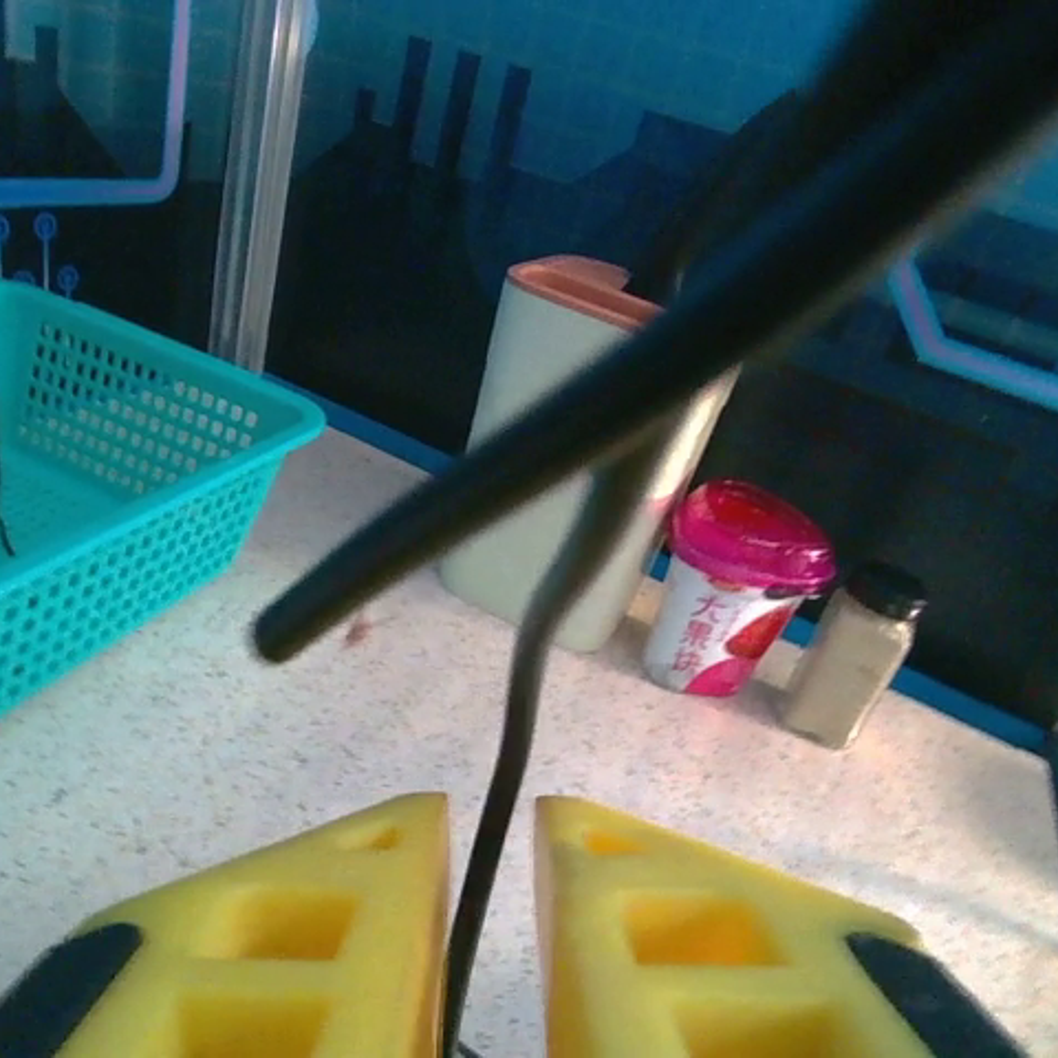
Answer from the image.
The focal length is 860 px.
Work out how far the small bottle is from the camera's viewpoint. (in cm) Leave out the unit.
47.4
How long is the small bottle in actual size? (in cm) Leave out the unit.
11.0
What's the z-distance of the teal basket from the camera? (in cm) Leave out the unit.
52.7
